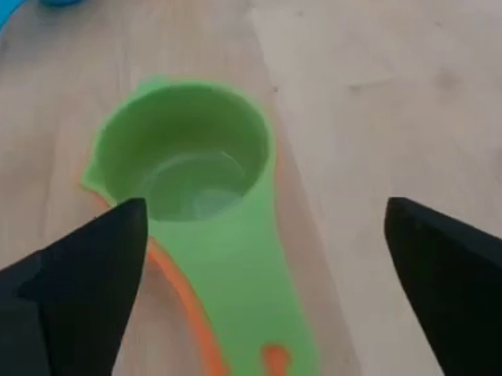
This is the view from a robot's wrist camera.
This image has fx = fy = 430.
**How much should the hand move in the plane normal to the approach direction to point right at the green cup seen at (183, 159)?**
Go 1.3 inches left and 1.3 inches down.

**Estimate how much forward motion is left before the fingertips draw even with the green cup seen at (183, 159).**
4.5 inches or so.

